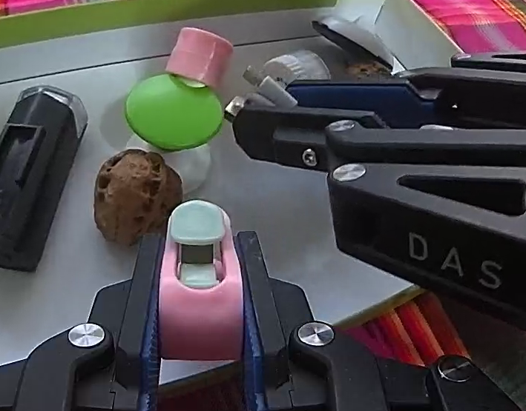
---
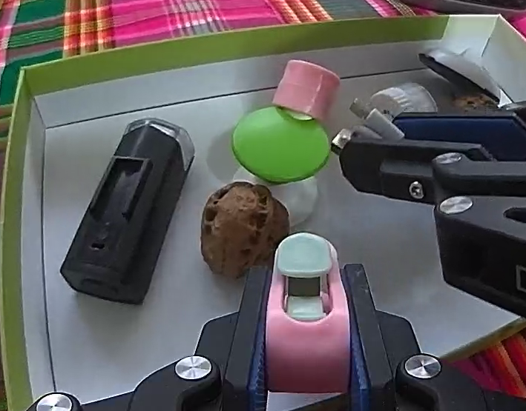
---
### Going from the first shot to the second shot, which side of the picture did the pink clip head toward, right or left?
right

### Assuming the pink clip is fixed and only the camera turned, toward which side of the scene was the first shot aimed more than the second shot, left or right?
right

